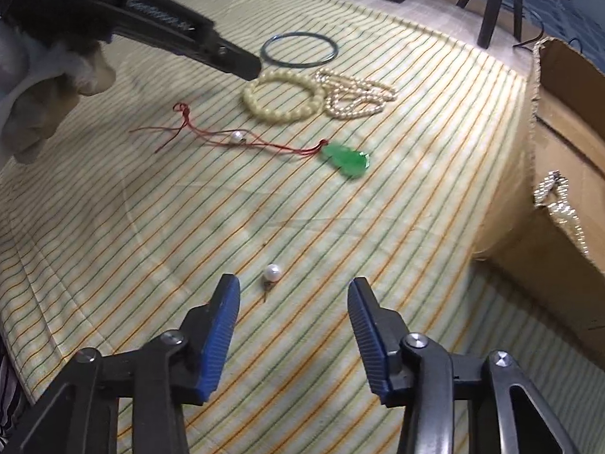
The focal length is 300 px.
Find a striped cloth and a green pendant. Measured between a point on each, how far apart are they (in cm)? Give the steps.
Striped cloth: at (107, 237), depth ≈ 16.8 cm
Green pendant: at (350, 162), depth ≈ 18.0 cm
Offset across the image ≈ 16.3 cm
Depth offset = 18.0 - 16.8 = 1.2 cm
Total distance = √(offset across the image² + depth offset²) = √(16.3² + 1.2²) = 16.3 cm
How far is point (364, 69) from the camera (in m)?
0.231
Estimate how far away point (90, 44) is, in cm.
12.3
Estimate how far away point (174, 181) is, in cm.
18.5
